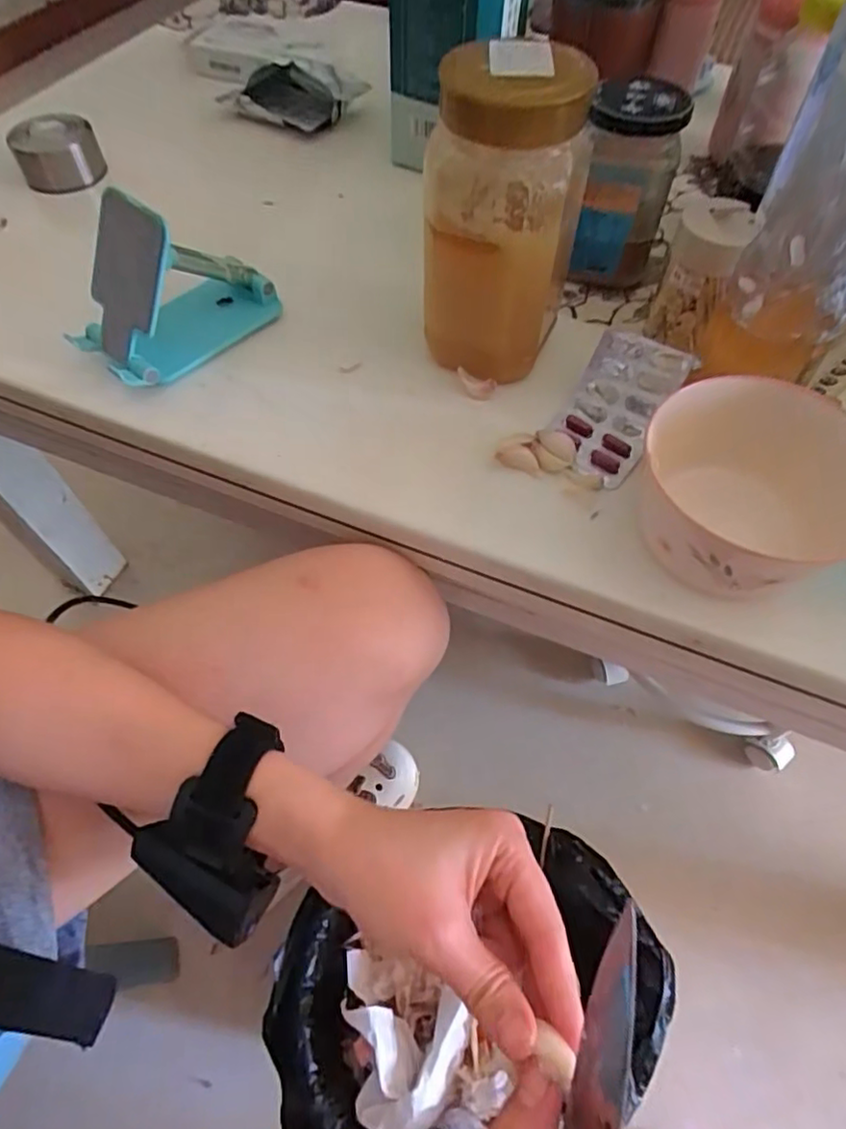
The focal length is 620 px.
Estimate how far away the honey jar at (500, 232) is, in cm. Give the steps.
Edges: (534, 37), (473, 378)
Actual span ≈ 19.5 cm
Apparent span = √((534 − 473)² + (378 − 37)²) = 346 px
Depth = focal length × actual span ÷ apparent span = 620 × 19.5 ÷ 346 = 34.9 cm
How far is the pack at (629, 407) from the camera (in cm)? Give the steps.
Edges: (655, 341), (578, 472)
Actual span ≈ 9.0 cm
Apparent span = √((655 − 578)² + (472 − 341)²) = 152 px
Depth = focal length × actual span ÷ apparent span = 620 × 9.0 ÷ 152 = 36.7 cm
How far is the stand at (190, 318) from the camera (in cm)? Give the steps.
Edges: (99, 209), (281, 316)
Actual span ≈ 13.1 cm
Apparent span = √((281 − 99)² + (316 − 209)²) = 211 px
Depth = focal length × actual span ÷ apparent span = 620 × 13.1 ÷ 211 = 38.5 cm
